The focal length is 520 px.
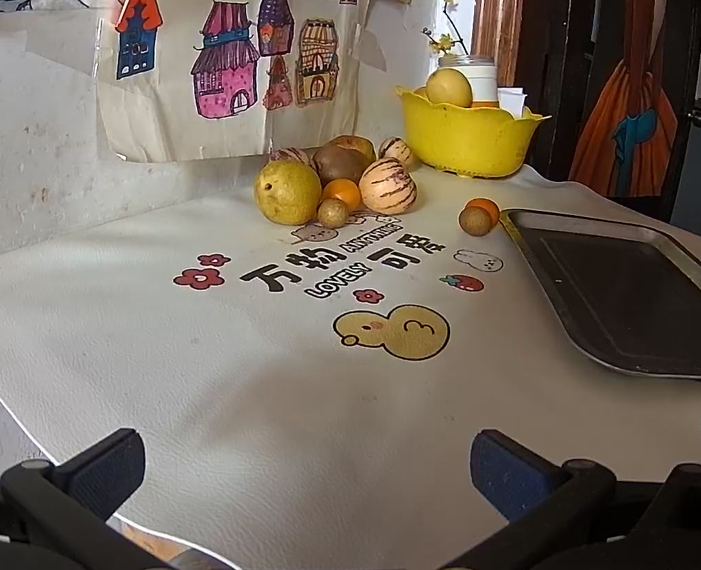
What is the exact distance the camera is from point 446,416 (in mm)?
224

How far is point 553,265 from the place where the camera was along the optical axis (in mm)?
414

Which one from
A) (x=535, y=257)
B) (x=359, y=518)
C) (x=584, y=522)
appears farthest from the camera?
(x=535, y=257)

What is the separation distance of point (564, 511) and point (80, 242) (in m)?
0.361

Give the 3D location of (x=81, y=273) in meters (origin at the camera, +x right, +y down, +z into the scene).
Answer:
(-0.173, -0.009, 0.299)

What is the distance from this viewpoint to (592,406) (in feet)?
0.788

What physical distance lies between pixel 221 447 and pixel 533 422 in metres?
0.143

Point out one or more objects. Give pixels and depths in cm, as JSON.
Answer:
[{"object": "white printed mat", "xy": [234, 329], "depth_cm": 26.8}, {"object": "yellow pear", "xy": [287, 192], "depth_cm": 39.4}]

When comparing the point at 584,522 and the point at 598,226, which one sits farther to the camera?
the point at 598,226

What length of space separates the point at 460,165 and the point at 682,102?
3.746 feet

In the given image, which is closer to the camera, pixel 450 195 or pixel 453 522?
pixel 453 522

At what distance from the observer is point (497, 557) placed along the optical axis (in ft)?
0.210

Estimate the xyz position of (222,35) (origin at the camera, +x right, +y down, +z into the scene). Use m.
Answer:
(-0.113, -0.231, 0.420)

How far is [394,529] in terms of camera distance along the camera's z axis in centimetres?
16.4

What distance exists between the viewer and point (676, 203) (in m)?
1.687

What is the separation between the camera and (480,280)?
0.370 meters

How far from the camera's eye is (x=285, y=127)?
530mm

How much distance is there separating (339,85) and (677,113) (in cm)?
124.0
